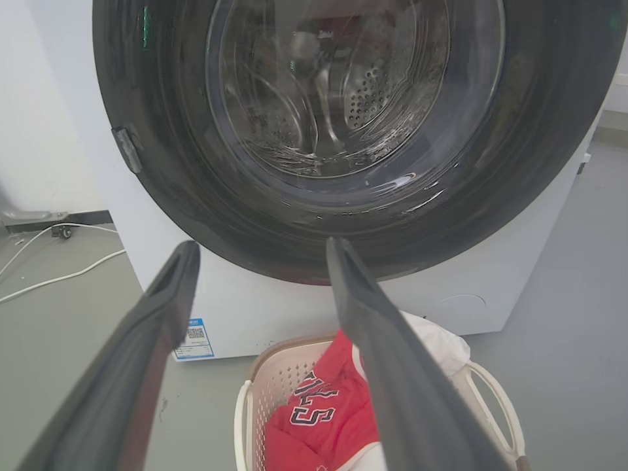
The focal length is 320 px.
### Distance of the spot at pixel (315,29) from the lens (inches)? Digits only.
12.9

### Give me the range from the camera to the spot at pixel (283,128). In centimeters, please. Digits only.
38.5

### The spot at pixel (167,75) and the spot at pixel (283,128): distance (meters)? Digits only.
0.143

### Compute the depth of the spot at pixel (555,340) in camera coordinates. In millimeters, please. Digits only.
644

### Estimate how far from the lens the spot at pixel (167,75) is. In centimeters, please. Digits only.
28.6

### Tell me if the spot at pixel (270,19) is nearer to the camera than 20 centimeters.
no

